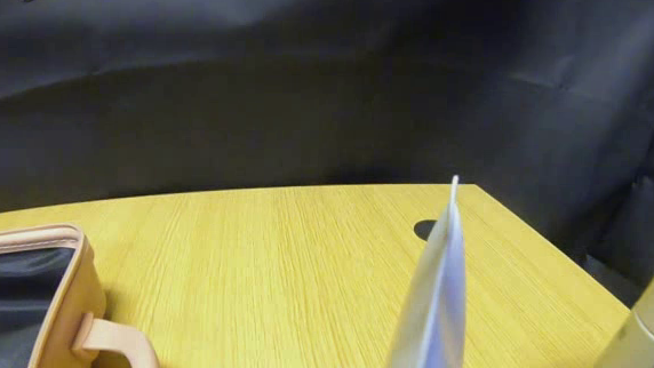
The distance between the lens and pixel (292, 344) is 23 centimeters.
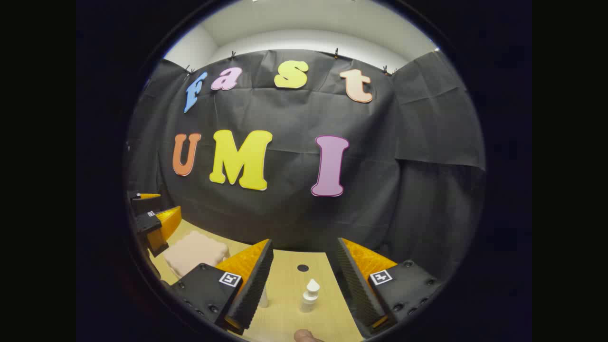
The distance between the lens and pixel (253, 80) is 67 centimeters.
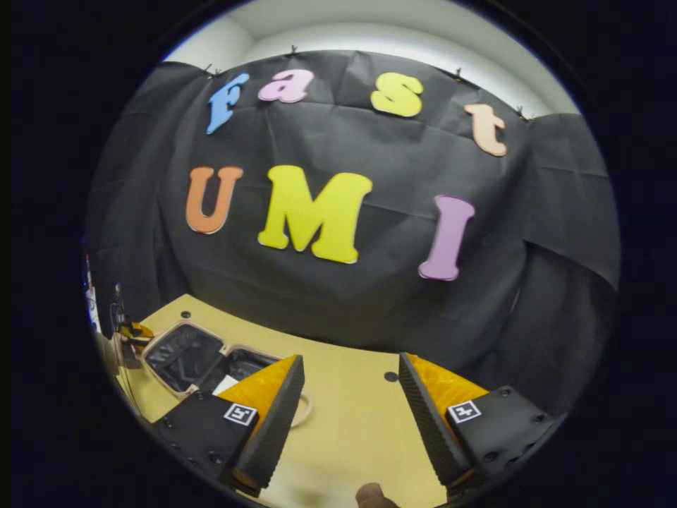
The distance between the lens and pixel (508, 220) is 71 centimeters.
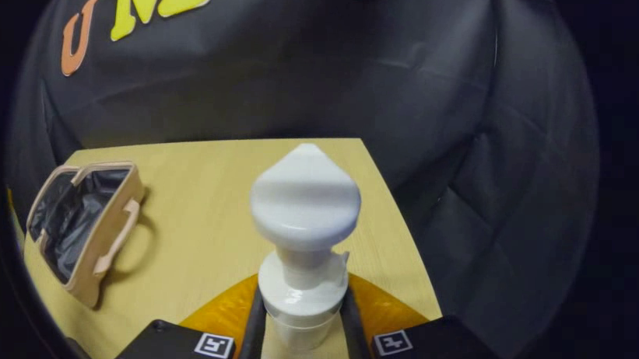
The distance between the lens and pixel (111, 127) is 52 centimeters.
